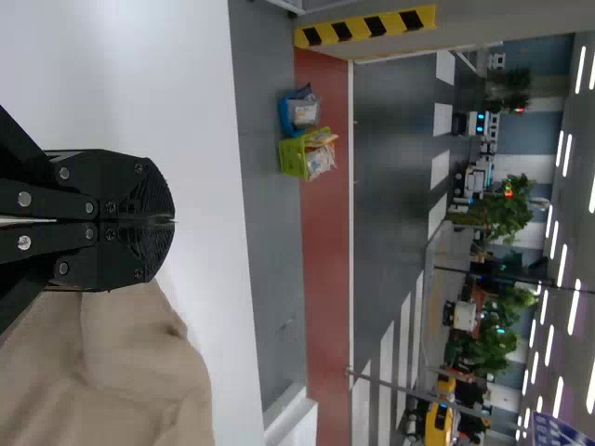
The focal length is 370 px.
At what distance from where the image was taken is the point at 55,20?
343 mm

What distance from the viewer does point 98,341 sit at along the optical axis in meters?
0.383

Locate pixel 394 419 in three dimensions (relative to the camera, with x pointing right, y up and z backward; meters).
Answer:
(1.523, -3.124, -5.646)

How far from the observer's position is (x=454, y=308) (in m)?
8.778

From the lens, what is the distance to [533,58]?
11.361m

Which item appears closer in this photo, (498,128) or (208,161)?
(208,161)

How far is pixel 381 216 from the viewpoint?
4.038 metres

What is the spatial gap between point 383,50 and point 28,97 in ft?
8.050

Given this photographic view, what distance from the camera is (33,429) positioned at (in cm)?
35.9

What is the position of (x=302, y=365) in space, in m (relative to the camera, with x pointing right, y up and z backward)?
(0.042, -1.081, -2.690)

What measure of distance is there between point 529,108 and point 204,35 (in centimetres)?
1419.5

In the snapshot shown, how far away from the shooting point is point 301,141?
6.609 feet

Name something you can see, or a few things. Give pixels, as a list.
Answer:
- towel (138, 372)

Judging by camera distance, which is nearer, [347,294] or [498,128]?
[347,294]

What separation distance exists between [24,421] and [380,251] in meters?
3.964

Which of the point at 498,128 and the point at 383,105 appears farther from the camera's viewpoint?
the point at 498,128

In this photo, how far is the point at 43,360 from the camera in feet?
1.190

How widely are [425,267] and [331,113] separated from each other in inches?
184.85
